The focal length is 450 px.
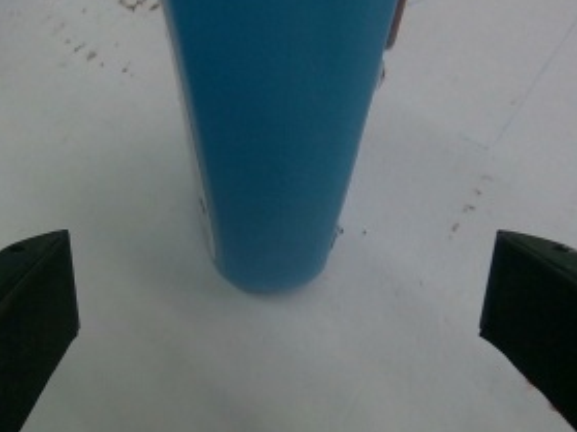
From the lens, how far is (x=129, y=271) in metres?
0.169

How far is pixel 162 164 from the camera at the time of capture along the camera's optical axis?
0.196m

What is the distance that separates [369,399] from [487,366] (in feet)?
0.138

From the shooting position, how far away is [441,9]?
25.6 cm

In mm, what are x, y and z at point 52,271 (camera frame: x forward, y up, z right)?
(78, -10, -43)

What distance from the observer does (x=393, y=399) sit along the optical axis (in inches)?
5.97

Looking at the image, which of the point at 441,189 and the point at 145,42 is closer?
the point at 441,189

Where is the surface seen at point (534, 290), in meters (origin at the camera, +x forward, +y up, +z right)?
(0.086, -0.014, 0.044)

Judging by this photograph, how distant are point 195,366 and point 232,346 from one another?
1.5cm

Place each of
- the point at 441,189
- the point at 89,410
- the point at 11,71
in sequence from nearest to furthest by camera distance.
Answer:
the point at 89,410, the point at 441,189, the point at 11,71

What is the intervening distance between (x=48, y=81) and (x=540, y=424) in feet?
0.829

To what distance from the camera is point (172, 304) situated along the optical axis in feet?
0.536

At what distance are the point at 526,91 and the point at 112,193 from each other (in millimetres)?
197

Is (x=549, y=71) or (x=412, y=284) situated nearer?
(x=412, y=284)

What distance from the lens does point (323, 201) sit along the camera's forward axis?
0.414ft

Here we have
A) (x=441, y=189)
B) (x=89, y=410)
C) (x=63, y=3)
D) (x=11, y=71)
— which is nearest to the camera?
(x=89, y=410)

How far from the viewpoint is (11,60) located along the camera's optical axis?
225mm

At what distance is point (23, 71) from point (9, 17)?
0.050 m

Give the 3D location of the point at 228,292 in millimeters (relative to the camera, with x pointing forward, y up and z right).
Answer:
(167, -29, -23)

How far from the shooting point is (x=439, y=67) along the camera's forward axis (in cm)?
23.3

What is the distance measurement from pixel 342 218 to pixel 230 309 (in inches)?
2.30

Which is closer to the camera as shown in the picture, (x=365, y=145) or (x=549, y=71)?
(x=365, y=145)

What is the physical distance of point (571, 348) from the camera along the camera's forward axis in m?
0.079
